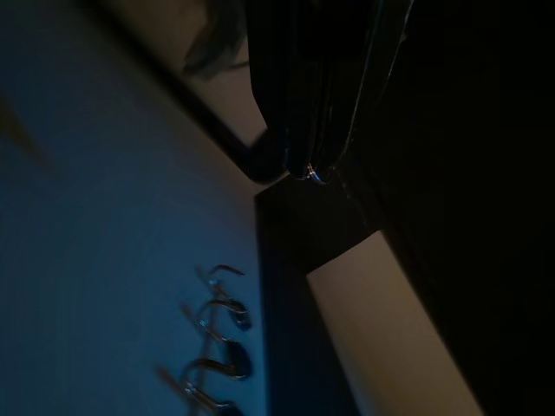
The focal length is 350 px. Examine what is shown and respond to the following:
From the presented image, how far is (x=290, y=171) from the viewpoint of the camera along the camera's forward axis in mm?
95

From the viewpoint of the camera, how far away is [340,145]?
0.274 ft

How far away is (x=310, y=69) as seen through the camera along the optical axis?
0.069m

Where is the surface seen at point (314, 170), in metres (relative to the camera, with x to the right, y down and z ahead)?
(0.010, -0.012, 0.094)

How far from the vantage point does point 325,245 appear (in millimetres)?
765

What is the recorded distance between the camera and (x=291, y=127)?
81 millimetres

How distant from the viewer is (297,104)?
0.247 feet

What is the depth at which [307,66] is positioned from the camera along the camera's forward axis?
0.225 feet

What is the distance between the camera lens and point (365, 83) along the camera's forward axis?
0.071 metres

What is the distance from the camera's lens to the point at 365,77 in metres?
0.070
